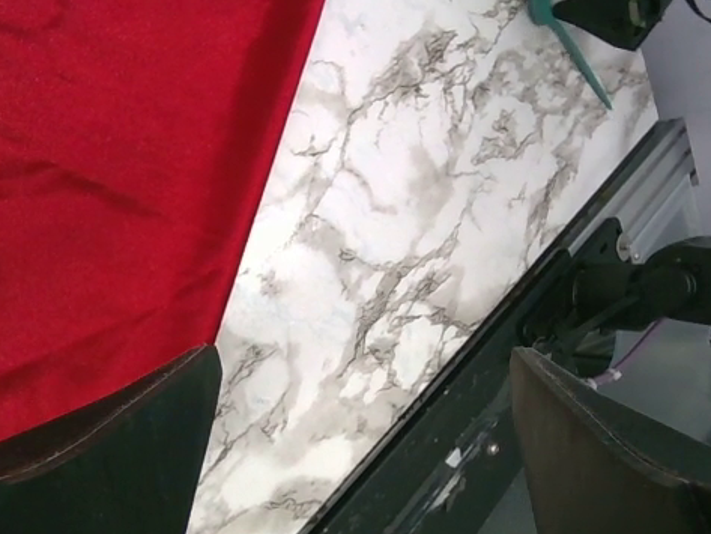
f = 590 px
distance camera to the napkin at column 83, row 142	0.289 metres
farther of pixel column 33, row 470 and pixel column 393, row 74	pixel column 393, row 74
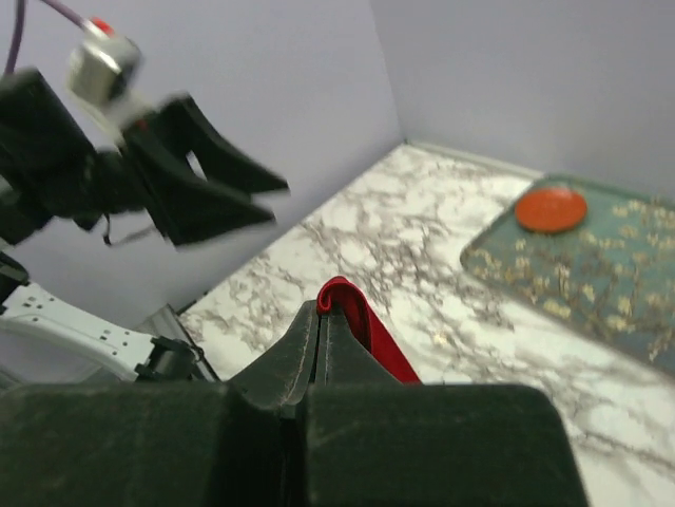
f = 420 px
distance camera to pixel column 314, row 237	0.935 metres
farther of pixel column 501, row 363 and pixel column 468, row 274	pixel column 468, row 274
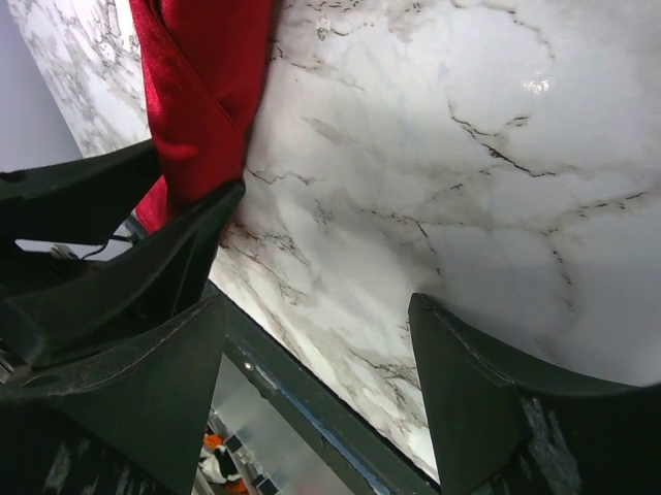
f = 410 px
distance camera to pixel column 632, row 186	0.080 metres
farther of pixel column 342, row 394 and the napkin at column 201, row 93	pixel column 342, row 394
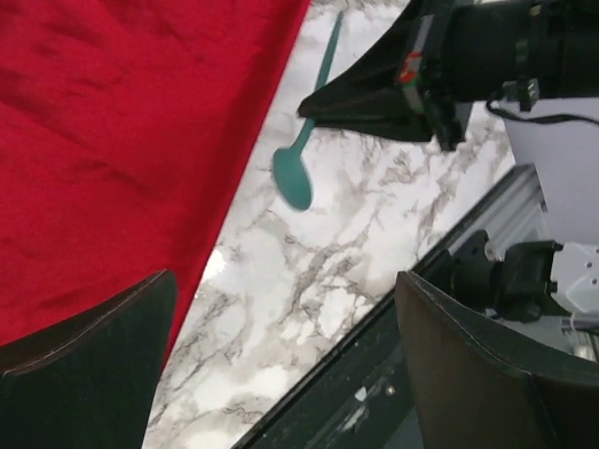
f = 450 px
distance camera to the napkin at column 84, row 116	0.323 metres
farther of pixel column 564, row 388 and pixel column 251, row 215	pixel column 251, row 215
